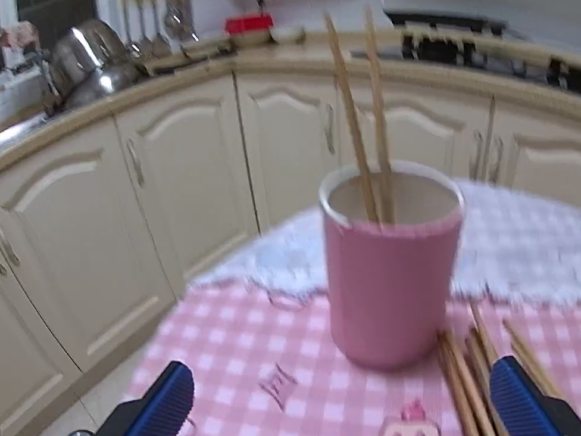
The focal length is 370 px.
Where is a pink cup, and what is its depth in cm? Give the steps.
Location: (388, 276)
Endpoints: (327, 271), (454, 260)
Apparent size = √((454 − 327)² + (271 − 260)²) = 127 px
Real size ≈ 7.0 cm
Depth = focal length × real size ÷ apparent size = 370 × 7.0 ÷ 127 = 20.4 cm
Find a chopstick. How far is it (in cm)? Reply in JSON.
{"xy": [355, 128], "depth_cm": 21.6}
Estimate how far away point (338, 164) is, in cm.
101.2
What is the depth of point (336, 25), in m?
1.32
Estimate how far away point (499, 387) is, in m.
0.10
